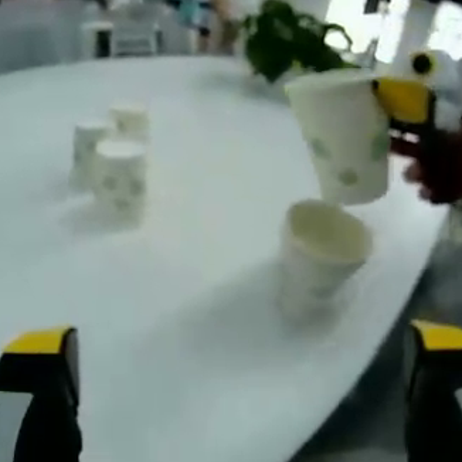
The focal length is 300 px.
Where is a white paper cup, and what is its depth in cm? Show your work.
Pixel: (119, 186)
Edge pixels: (118, 217), (121, 140)
Size in pixels = √((121 - 118)² + (217 - 140)²) = 77 px
Physical size ≈ 7.9 cm
Depth = focal length · physical size / size in pixels = 300 · 7.9 / 77 = 30.8 cm
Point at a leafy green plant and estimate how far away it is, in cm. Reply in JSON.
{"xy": [285, 37], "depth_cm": 69.3}
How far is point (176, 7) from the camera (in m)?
4.368
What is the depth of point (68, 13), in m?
0.851
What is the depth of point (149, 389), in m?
0.180
